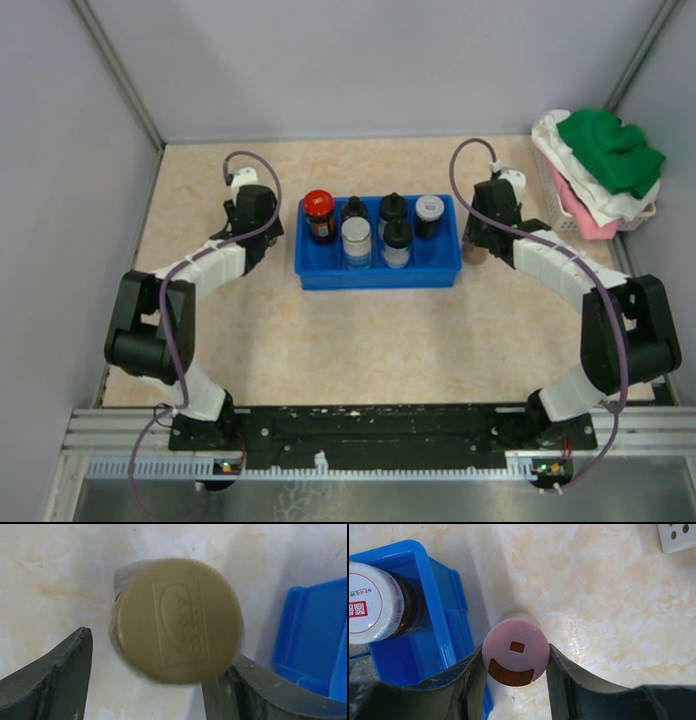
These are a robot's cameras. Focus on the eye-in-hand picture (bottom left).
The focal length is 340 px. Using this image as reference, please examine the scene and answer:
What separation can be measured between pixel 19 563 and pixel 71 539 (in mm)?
38

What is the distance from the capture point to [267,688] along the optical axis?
0.087m

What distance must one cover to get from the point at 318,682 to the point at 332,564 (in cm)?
11.1

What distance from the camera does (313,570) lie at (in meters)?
0.239

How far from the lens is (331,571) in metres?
0.241

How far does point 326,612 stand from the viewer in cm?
18.5

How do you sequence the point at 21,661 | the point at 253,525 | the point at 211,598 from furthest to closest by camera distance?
the point at 253,525, the point at 21,661, the point at 211,598

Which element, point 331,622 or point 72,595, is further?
point 72,595

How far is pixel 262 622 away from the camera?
0.234 meters

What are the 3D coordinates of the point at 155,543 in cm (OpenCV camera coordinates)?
(-1.3, -5.4, 22.5)

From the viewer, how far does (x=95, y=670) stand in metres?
0.219

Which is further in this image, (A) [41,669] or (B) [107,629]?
(B) [107,629]

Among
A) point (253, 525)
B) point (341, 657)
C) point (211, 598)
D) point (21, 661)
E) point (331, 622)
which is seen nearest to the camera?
point (211, 598)

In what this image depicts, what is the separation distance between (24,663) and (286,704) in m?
0.186

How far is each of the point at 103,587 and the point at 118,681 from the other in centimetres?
6.3

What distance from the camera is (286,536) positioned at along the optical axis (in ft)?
0.778

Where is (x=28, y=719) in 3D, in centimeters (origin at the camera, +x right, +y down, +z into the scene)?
(-2.9, 1.9, 6.6)

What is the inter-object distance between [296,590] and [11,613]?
0.619 ft

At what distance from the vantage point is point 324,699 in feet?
0.264

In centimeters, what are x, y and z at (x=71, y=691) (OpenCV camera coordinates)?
(-3.2, 2.2, 10.5)

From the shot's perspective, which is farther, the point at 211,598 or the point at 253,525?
the point at 253,525

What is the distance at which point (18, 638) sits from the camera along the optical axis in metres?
0.213

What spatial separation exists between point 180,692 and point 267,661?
0.062 metres
